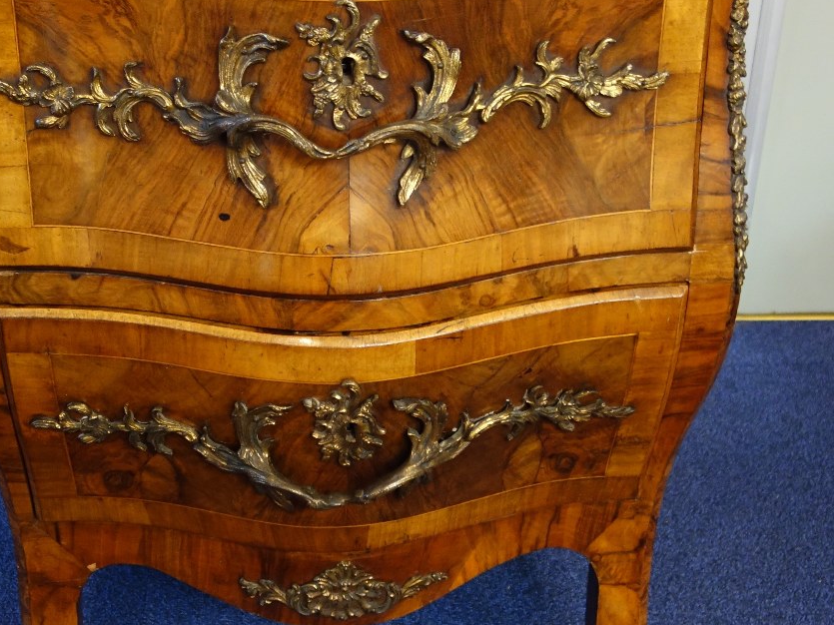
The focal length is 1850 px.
The span of the bottom drawer at column 337, row 410 along its longest direction is 443 mm.
The walnut chest of drawers at column 333, row 159 and the bottom drawer at column 337, row 410 sit about 181 mm from each other.
